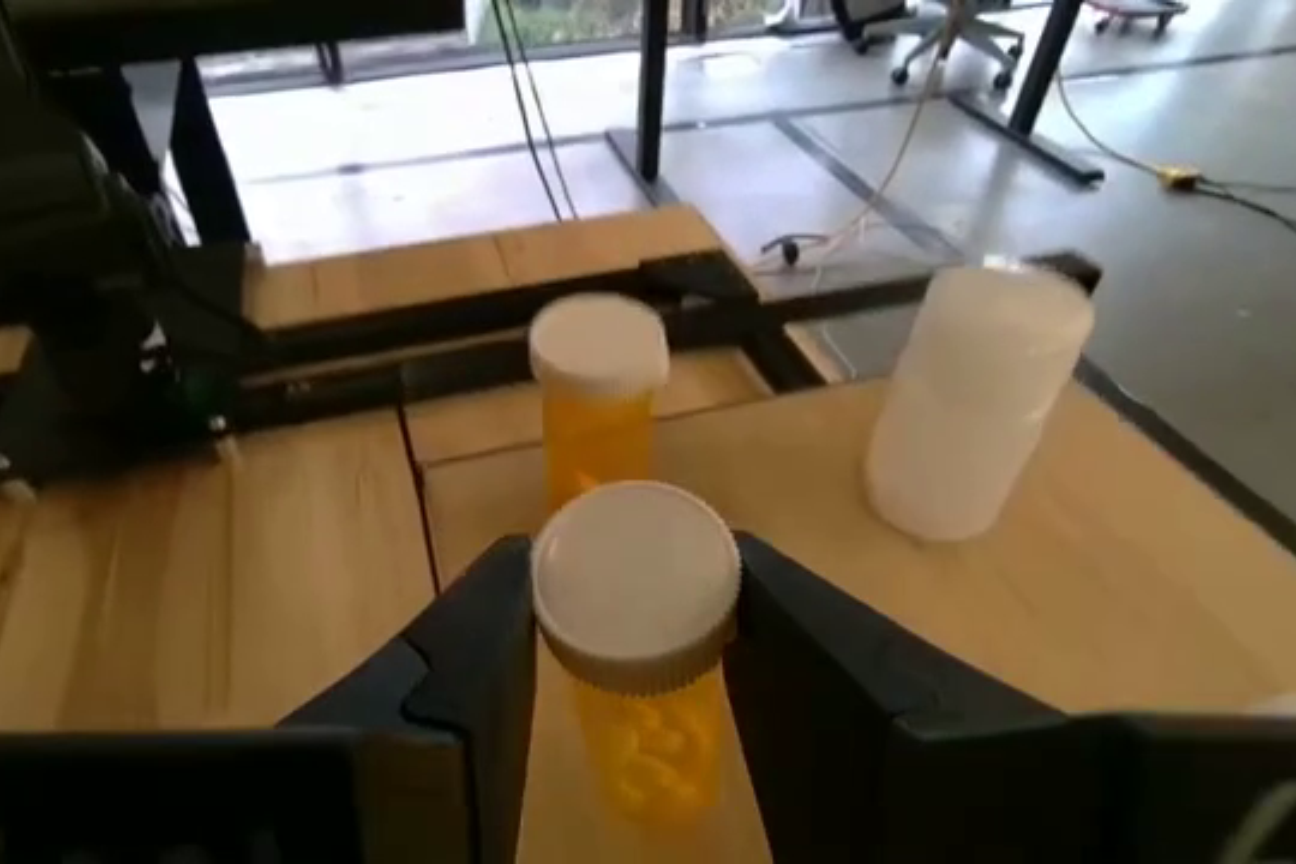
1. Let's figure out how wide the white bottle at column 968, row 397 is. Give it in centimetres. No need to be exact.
Somewhere near 3 cm.
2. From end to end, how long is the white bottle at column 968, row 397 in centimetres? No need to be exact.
I'd guess 7 cm.
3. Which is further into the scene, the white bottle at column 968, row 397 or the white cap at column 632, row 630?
It would be the white bottle.
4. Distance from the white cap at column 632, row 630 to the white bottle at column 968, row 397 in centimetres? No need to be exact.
I'd say 11 cm.
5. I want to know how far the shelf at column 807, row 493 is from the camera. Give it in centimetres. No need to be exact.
20 cm.
